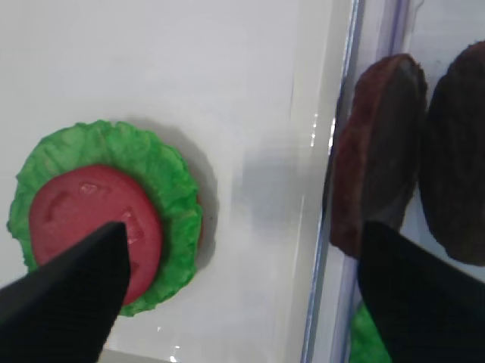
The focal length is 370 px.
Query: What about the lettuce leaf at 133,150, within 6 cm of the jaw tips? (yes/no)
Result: No
